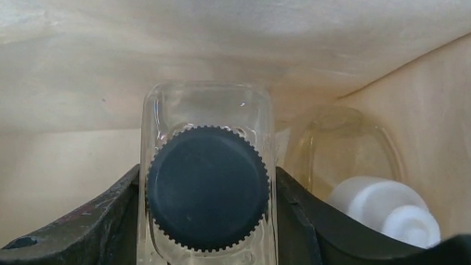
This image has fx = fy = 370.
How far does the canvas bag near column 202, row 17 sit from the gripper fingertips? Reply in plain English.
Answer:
The Euclidean distance from the gripper fingertips to the canvas bag near column 202, row 17 is 6.3 cm.
